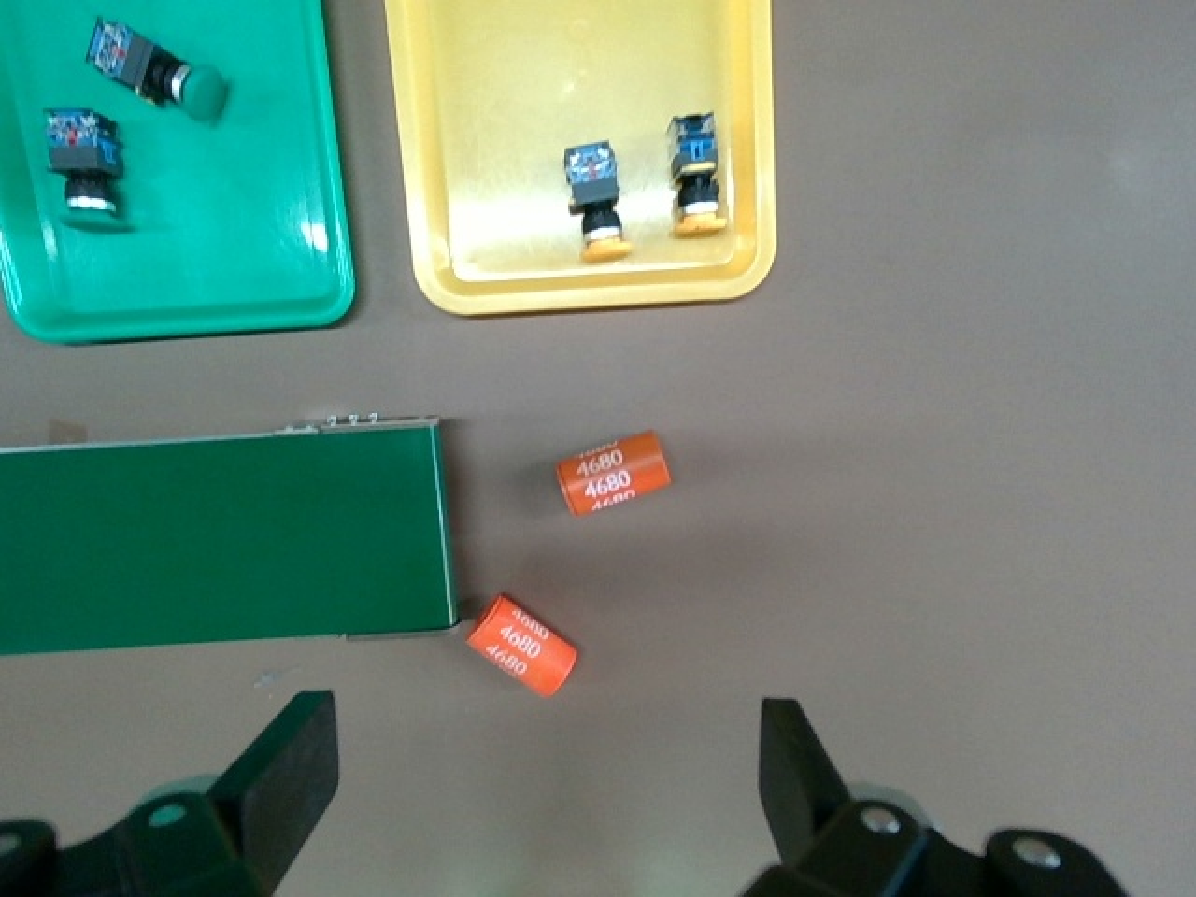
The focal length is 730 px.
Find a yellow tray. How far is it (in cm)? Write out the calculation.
Location: (505, 83)
Endpoints: (402, 158), (772, 150)
Apparent span = sqrt((772 - 402)**2 + (158 - 150)**2) = 370 px
Real span ~ 26.6 cm
Depth = focal length * real span / apparent span = 730 * 26.6 / 370 = 52.5 cm
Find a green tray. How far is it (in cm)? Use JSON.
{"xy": [234, 243], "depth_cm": 54.4}
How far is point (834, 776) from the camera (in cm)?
11.8
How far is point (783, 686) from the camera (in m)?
0.623
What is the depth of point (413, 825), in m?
0.639
